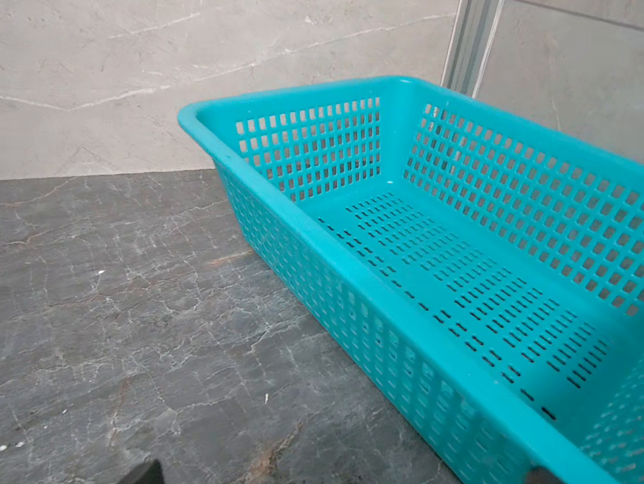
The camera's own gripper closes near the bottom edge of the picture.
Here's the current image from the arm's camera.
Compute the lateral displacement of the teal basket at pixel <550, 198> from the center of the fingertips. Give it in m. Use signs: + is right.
0.173

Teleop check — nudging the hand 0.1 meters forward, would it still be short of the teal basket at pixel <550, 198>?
yes

